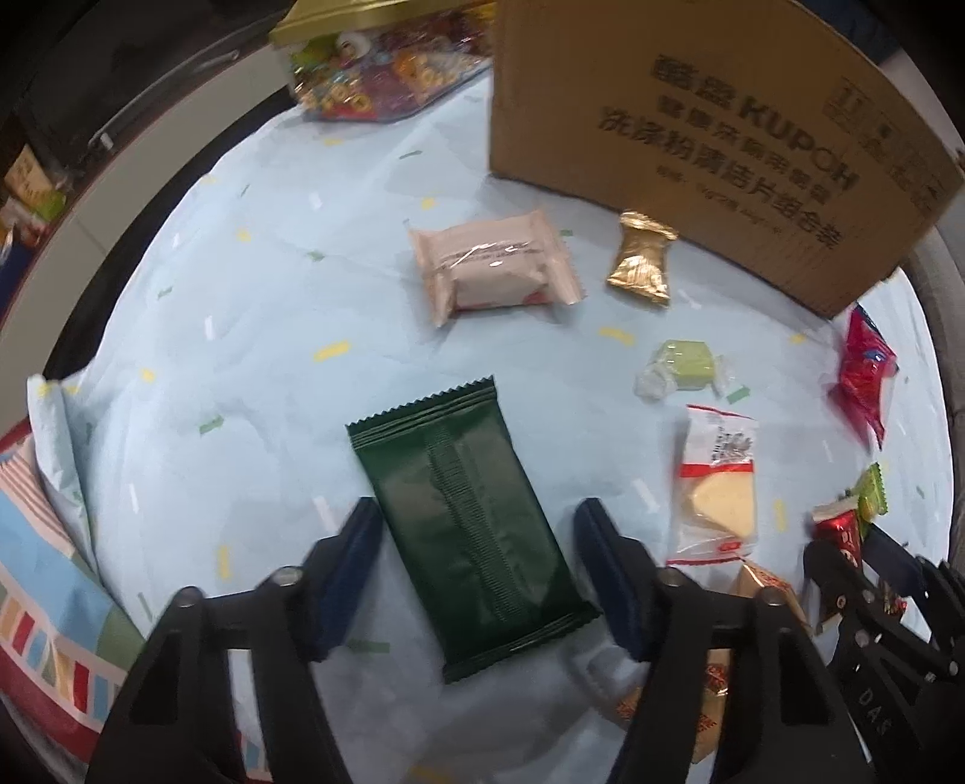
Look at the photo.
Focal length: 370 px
Prompt: Give me the width of the dark green packet at pixel [477, 546], please. Use millimetres.
Response: 47

Prompt: depth check: the dark green packet at pixel [477, 546] vs the gold candy at pixel [641, 260], which is farther
Response: gold candy

